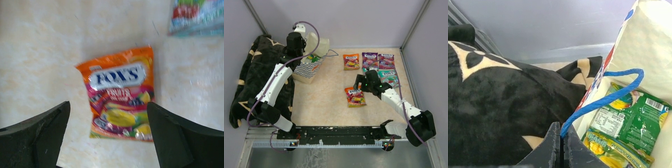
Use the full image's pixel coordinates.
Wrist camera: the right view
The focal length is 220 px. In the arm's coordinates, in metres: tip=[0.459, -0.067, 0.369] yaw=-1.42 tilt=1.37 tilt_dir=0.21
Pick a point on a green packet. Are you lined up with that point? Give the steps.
Green packet: pixel (636, 120)
Spot straight below the gripper: (595, 166)
Offset right in the image ≈ 0.057 m
Offset up in the image ≈ 0.123 m
Image right, in the arm's axes = (cos(yaw), sin(yaw)) = (cos(-1.42), sin(-1.42)) = (0.150, -0.989)
Image up, in the arm's axes = (-sin(yaw), cos(yaw)) = (0.989, 0.150)
Move = offset right × image right + offset up × image up = 0.057 × (0.150, -0.989) + 0.123 × (0.989, 0.150) = (0.130, -0.038) m
Goal = tip + move = (0.459, -0.067) + (0.130, -0.038) = (0.589, -0.105) m
Length of the move = √(0.130² + (-0.038)²) = 0.135 m
Lined up (within 0.02 m)? 0.135 ≥ 0.02, so no
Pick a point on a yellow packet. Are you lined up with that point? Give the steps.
Yellow packet: pixel (616, 157)
Spot straight below the gripper: (595, 166)
Offset right in the image ≈ 0.010 m
Offset up in the image ≈ 0.052 m
Image right, in the arm's axes = (cos(yaw), sin(yaw)) = (cos(-1.42), sin(-1.42)) = (0.150, -0.989)
Image up, in the arm's axes = (-sin(yaw), cos(yaw)) = (0.989, 0.150)
Move = offset right × image right + offset up × image up = 0.010 × (0.150, -0.989) + 0.052 × (0.989, 0.150) = (0.053, -0.002) m
Goal = tip + move = (0.459, -0.067) + (0.053, -0.002) = (0.512, -0.069) m
Length of the move = √(0.053² + (-0.002)²) = 0.053 m
Lined up (within 0.02 m)? 0.053 ≥ 0.02, so no
